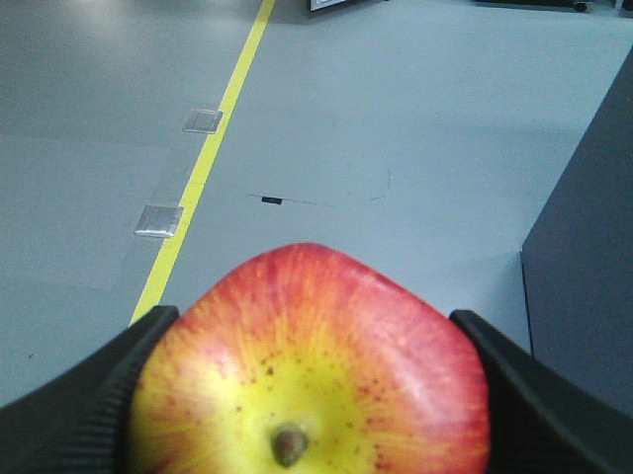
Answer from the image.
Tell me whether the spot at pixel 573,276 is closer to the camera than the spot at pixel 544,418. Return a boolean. false
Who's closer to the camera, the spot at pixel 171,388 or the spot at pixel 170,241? the spot at pixel 171,388
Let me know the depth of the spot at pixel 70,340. about 1.26 metres
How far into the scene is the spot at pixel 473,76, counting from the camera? about 1.85 metres
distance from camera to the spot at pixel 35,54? about 2.05 metres
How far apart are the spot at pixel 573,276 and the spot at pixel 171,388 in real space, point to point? about 1.07 metres
